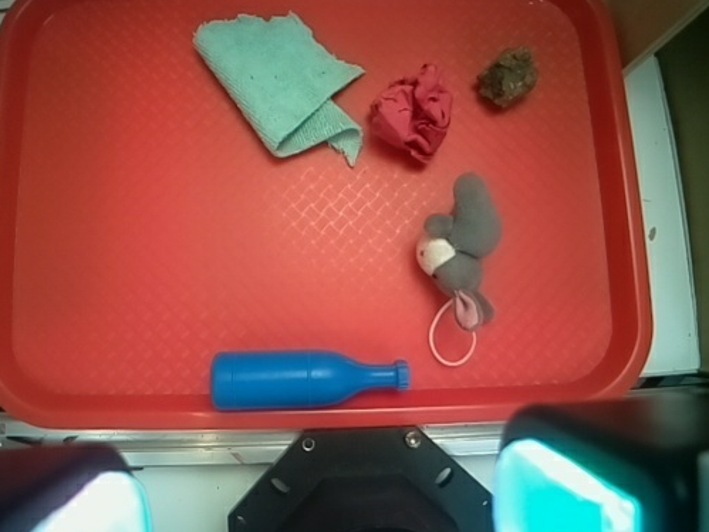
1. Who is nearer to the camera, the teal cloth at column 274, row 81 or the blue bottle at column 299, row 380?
the blue bottle
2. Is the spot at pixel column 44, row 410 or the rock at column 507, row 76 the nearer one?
the spot at pixel column 44, row 410
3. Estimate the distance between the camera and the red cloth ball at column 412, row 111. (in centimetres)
27.5cm
